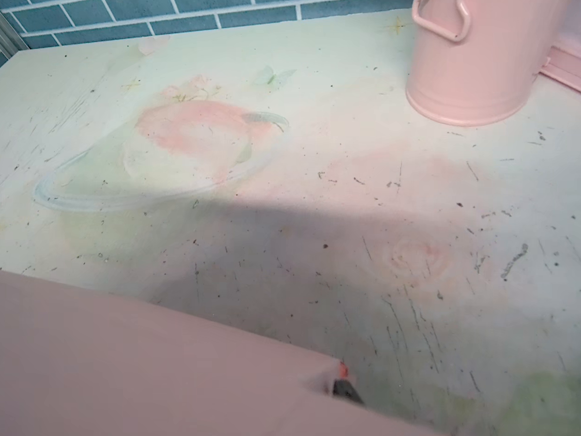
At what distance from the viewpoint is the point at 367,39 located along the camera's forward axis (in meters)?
0.359

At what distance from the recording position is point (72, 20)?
1.703 ft

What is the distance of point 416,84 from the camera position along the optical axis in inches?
10.78

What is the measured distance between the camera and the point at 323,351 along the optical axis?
7.39 inches

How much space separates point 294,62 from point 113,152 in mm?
225

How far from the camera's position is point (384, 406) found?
0.169 m

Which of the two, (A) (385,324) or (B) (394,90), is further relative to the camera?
(B) (394,90)

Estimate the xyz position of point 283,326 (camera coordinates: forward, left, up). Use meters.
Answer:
(0.199, 0.005, -0.064)

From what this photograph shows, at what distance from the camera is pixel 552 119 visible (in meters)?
0.256

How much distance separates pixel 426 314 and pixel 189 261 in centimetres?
16.5

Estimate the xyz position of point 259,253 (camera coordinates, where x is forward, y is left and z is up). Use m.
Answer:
(0.230, 0.024, -0.025)

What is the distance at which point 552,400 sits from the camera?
0.162 meters

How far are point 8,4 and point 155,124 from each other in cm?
47.2

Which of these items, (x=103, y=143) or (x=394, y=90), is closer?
(x=394, y=90)

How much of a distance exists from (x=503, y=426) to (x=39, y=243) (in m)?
0.362

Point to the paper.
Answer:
(53, 362)

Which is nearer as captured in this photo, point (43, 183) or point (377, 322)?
point (377, 322)

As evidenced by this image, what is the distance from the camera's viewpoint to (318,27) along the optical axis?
39.1cm
